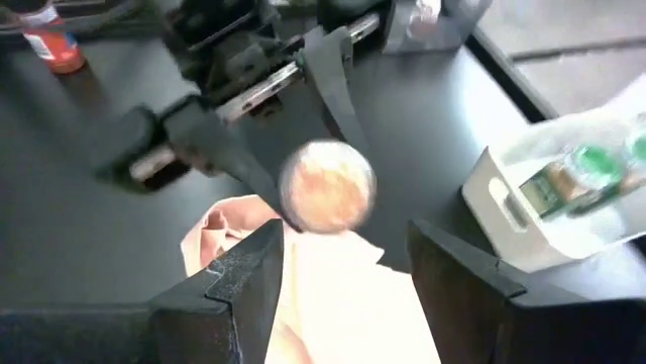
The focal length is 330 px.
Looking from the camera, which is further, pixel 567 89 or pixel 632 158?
pixel 567 89

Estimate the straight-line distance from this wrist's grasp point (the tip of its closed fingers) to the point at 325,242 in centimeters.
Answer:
23.2

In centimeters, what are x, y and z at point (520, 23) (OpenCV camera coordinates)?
(131.8, -102.0, 214.6)

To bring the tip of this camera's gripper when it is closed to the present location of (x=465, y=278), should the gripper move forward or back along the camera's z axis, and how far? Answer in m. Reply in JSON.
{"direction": "back", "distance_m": 0.037}

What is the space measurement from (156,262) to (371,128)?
297mm

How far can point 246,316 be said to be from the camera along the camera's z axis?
2.63 inches

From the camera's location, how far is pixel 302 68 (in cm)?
19.1

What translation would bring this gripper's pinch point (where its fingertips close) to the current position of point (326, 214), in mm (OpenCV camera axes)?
(-8, -4, 19)

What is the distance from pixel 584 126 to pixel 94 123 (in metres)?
0.594

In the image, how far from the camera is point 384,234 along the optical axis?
360 mm

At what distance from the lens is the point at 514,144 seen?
367 mm

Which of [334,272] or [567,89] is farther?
[567,89]

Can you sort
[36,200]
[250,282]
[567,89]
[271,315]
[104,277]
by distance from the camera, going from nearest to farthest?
[250,282] → [271,315] → [104,277] → [36,200] → [567,89]

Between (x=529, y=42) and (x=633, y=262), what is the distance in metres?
2.147

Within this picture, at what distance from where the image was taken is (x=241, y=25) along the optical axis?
0.591ft

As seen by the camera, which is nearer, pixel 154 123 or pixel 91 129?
pixel 154 123

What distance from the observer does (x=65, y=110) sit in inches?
15.88

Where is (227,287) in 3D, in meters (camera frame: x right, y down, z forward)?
(-0.018, 0.021, 0.063)

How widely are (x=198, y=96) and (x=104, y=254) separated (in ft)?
0.769

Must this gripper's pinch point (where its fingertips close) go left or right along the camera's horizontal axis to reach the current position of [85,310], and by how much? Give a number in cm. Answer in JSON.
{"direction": "left", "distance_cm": 3.7}

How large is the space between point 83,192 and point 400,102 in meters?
0.407

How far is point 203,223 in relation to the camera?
0.281 m

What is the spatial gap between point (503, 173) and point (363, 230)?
0.495 feet

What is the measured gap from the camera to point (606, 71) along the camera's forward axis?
77.45 inches

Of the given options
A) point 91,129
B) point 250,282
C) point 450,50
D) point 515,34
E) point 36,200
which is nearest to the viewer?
point 250,282

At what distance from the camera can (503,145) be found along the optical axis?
35.8 centimetres

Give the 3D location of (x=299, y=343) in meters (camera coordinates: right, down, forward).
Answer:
(-0.019, 0.144, 0.286)
